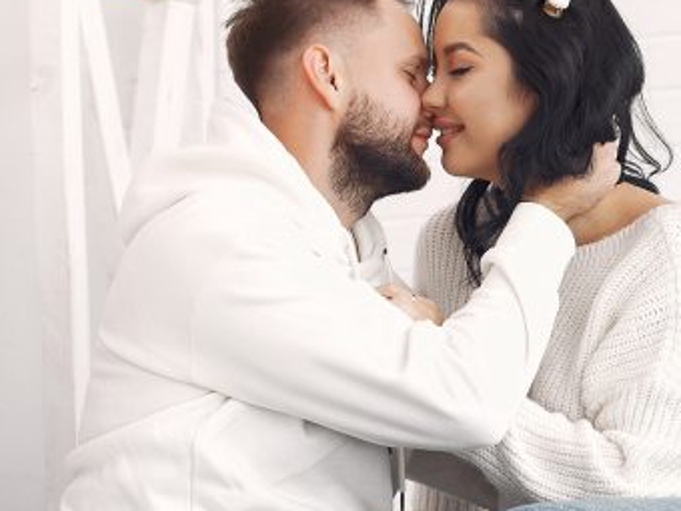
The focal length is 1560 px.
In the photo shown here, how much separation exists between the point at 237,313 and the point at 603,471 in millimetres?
464

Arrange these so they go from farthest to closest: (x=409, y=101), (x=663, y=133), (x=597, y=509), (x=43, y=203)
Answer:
1. (x=663, y=133)
2. (x=43, y=203)
3. (x=409, y=101)
4. (x=597, y=509)

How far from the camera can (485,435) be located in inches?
65.6

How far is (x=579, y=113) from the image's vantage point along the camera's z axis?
1.96 meters

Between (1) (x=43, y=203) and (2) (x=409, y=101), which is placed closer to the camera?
(2) (x=409, y=101)

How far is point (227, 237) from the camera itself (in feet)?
5.52

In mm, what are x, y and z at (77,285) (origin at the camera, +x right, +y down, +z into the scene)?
(-399, 46, 2398)

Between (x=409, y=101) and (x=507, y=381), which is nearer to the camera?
(x=507, y=381)

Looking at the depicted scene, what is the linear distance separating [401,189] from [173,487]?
0.58 meters

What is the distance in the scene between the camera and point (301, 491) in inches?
68.0

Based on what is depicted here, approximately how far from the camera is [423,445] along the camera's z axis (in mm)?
1704

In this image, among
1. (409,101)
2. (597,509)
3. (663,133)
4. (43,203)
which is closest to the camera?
(597,509)

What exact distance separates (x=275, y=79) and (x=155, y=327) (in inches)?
17.4

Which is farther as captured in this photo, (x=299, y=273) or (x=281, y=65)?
(x=281, y=65)

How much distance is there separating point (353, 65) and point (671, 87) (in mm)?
1024

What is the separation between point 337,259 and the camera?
182cm

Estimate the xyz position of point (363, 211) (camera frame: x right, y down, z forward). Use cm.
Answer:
(3, -6, 203)

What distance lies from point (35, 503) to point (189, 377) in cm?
88

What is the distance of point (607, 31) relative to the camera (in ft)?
6.51

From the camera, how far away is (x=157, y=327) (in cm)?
171

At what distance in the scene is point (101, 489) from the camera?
1.70 m

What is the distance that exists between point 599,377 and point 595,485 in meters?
0.15

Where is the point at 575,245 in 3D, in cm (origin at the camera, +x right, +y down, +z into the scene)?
(30, -1, 201)
